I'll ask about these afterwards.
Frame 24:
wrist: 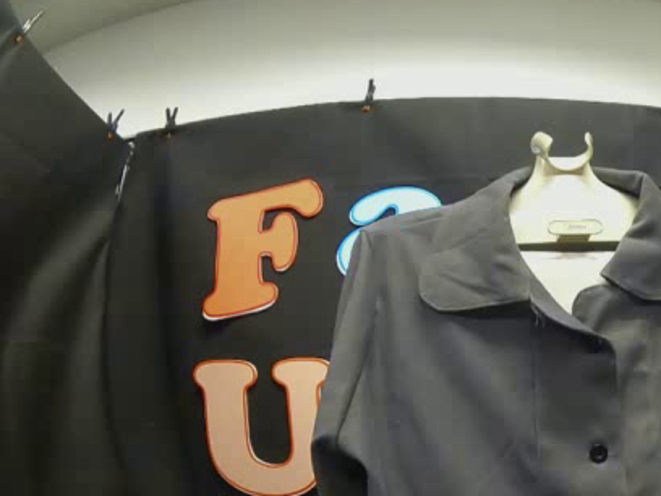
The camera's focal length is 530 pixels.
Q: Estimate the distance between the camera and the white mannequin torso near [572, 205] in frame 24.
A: I'd estimate 18.2 in.
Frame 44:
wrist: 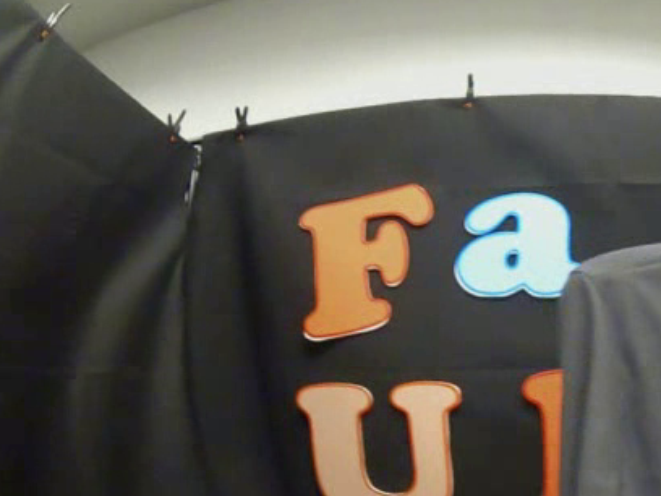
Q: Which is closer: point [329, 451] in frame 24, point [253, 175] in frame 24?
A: point [329, 451] in frame 24
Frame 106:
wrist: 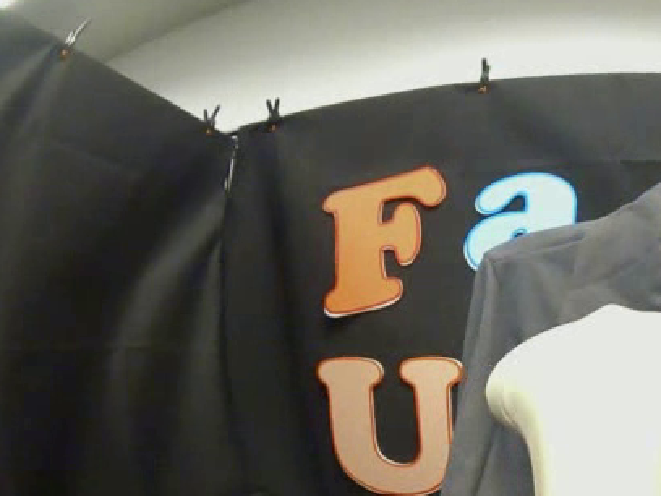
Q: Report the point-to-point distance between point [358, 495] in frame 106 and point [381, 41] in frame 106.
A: Estimated: 56.2 in.
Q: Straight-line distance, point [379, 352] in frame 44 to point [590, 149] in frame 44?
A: I'd say 26.4 in.
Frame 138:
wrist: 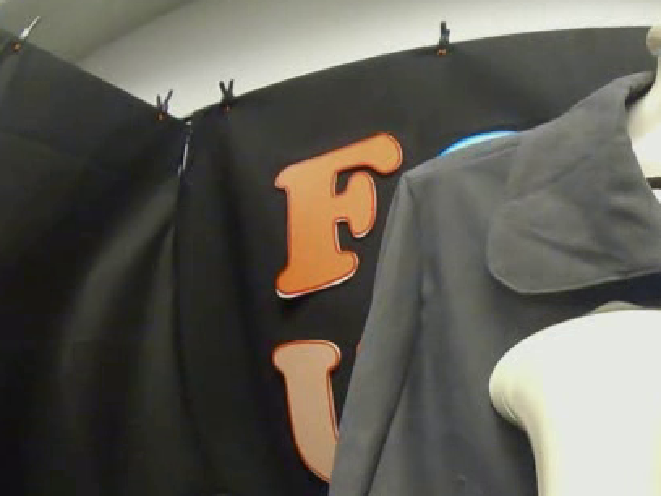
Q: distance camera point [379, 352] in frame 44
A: 40.9 in or so.
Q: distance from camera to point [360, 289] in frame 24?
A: The depth is 17.8 in.
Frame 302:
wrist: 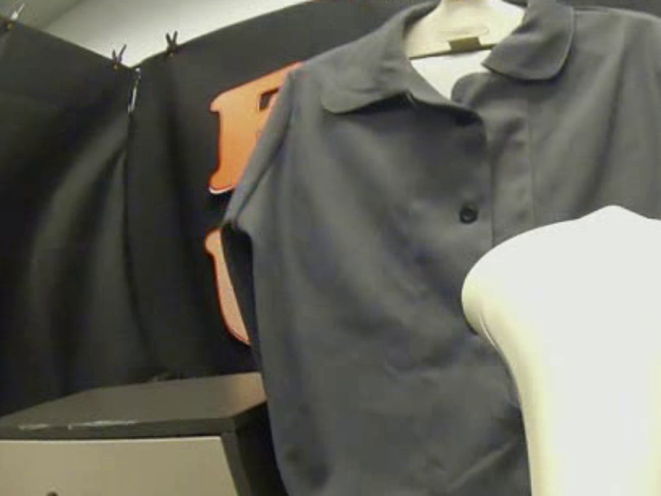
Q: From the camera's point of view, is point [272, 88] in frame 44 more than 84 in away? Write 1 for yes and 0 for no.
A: 0
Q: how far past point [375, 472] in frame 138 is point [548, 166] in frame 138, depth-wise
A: It's 2.0 in deeper.
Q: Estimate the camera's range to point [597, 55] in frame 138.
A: Approximately 38.3 in.
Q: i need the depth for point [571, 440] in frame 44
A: Its depth is about 12.5 in.
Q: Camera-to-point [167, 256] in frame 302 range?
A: Its depth is about 55.4 in.
